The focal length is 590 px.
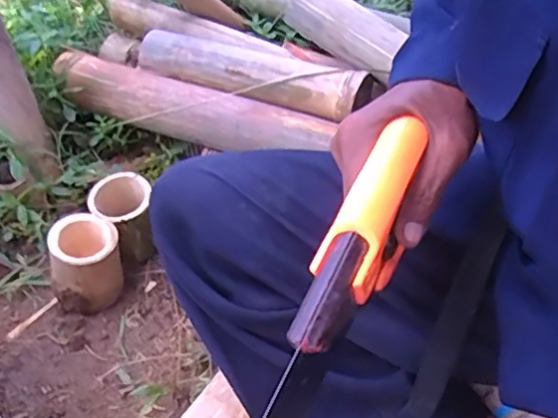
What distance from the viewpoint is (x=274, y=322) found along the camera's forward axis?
51.8 cm

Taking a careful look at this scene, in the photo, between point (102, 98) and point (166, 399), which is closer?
point (166, 399)

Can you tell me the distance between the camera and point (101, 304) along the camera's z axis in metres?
0.752

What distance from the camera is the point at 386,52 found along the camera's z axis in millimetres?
780

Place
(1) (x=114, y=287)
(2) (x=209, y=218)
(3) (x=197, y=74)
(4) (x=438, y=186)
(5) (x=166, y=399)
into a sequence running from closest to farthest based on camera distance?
(4) (x=438, y=186) < (2) (x=209, y=218) < (5) (x=166, y=399) < (1) (x=114, y=287) < (3) (x=197, y=74)

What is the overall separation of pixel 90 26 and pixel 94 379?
60.0 centimetres

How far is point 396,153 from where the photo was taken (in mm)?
335

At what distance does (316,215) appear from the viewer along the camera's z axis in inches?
19.98

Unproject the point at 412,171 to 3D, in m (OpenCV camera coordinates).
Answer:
(0.075, -0.021, 0.334)

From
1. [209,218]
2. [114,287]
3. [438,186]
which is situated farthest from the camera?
[114,287]

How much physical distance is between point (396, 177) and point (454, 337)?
0.172m

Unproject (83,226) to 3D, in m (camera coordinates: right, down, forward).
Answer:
(-0.245, 0.022, 0.749)

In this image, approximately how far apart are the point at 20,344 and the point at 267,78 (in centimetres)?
46.0

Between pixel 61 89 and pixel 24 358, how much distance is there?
363 mm

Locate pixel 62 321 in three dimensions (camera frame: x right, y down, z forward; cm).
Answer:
(-27.1, 14.1, 74.8)

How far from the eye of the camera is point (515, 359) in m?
0.389

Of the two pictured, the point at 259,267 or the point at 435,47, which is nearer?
the point at 435,47

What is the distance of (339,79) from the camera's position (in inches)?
30.14

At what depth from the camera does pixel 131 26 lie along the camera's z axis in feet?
3.116

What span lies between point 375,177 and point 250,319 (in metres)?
0.242

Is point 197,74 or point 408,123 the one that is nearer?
point 408,123

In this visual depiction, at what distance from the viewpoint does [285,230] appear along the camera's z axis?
1.676 ft

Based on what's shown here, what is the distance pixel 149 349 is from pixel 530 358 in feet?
1.532
